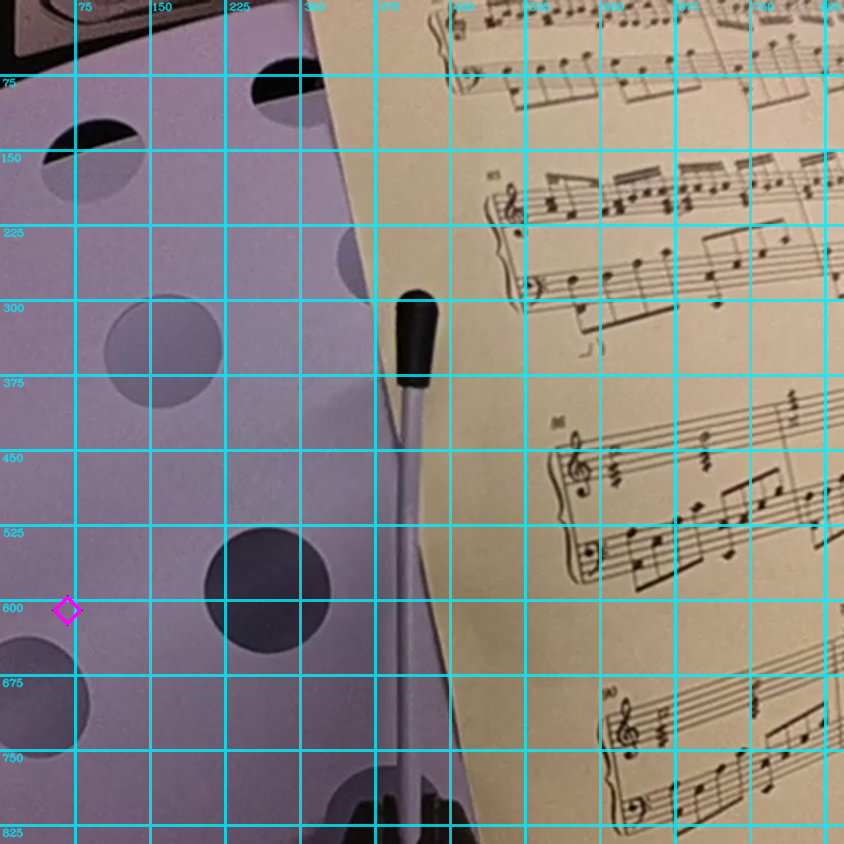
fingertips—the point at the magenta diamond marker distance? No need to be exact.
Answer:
6 cm from the fingertips.
